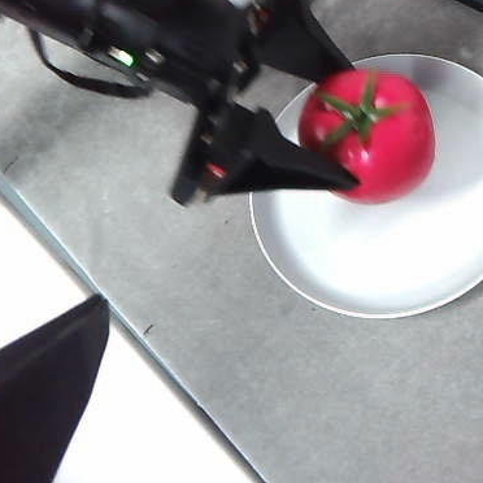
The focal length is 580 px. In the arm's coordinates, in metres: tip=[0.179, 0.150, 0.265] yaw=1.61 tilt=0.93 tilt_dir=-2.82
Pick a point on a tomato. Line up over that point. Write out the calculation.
Tomato: at (368, 136)
Spot straight below the gripper: (463, 429)
Offset right in the image ~ -0.018 m
Offset up in the image ~ 0.129 m
Image right, in the arm's axes = (cos(yaw), sin(yaw)) = (cos(1.61), sin(1.61)) = (-0.039, 0.999)
Image up, in the arm's axes = (-sin(yaw), cos(yaw)) = (-0.999, -0.039)
Move = offset right * image right + offset up * image up = -0.018 * (-0.039, 0.999) + 0.129 * (-0.999, -0.039) = (-0.128, -0.023) m
Goal = tip + move = (0.179, 0.150) + (-0.128, -0.023) = (0.051, 0.127) m
Length of the move = sqrt((-0.128)**2 + (-0.023)**2) = 0.130 m
Lined up already (within 0.02 m)? 0.130 >= 0.02, so no
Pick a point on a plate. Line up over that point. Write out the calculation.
Plate: at (478, 213)
Spot straight below the gripper: (463, 429)
Offset right in the image ~ 0.026 m
Offset up in the image ~ 0.121 m
Image right, in the arm's axes = (cos(yaw), sin(yaw)) = (cos(1.61), sin(1.61)) = (-0.039, 0.999)
Image up, in the arm's axes = (-sin(yaw), cos(yaw)) = (-0.999, -0.039)
Move = offset right * image right + offset up * image up = 0.026 * (-0.039, 0.999) + 0.121 * (-0.999, -0.039) = (-0.122, 0.021) m
Goal = tip + move = (0.179, 0.150) + (-0.122, 0.021) = (0.057, 0.171) m
Length of the move = sqrt((-0.122)**2 + 0.021**2) = 0.124 m
Lined up already (within 0.02 m)? 0.124 >= 0.02, so no
